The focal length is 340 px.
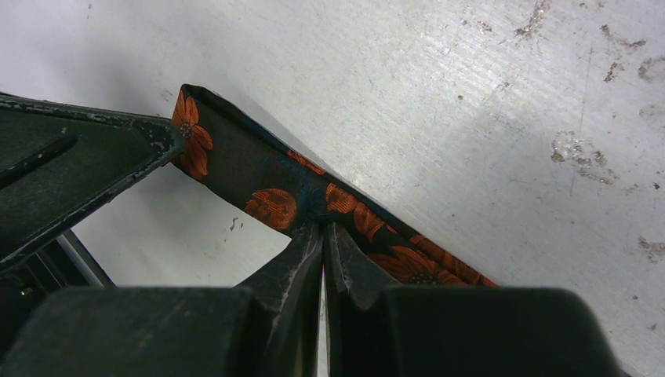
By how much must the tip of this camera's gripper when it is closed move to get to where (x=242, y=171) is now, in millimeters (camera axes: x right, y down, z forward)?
(-38, -26, 9)

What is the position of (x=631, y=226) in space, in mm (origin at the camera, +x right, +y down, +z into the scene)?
(98, 12, 109)

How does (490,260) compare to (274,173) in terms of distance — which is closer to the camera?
(490,260)

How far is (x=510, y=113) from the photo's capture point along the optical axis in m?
0.120

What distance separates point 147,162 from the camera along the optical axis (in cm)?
13.3

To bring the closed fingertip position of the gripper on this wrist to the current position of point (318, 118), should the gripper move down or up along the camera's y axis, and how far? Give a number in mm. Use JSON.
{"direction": "up", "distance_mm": 49}

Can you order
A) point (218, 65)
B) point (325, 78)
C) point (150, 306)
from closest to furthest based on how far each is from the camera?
point (150, 306) → point (325, 78) → point (218, 65)

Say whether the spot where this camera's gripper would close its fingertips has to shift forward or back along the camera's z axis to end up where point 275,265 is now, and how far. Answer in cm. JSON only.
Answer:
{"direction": "back", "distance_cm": 5.6}

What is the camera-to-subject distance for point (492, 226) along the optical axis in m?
0.127

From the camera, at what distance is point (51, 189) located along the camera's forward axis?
0.388 ft

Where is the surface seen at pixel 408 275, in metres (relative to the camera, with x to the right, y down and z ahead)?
(0.031, 0.035, 0.137)

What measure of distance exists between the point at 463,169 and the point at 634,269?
0.062 metres

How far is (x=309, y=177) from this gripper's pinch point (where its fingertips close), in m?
0.023

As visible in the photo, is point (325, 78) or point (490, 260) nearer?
point (490, 260)

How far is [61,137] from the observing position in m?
0.120

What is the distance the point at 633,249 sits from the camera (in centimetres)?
10.9

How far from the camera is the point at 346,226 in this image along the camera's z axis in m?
0.144

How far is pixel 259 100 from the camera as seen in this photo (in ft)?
0.542

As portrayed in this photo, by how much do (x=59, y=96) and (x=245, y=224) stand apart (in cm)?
17.8

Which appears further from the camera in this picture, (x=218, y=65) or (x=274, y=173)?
(x=218, y=65)

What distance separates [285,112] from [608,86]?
0.398 ft

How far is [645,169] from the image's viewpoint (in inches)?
4.16

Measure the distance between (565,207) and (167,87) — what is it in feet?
0.652

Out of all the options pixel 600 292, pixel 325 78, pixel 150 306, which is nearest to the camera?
pixel 150 306

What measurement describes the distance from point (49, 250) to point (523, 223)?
32.9cm

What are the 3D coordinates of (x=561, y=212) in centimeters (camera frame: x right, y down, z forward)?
(8.0, 0.8, 11.7)

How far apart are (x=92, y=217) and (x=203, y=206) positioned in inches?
4.31
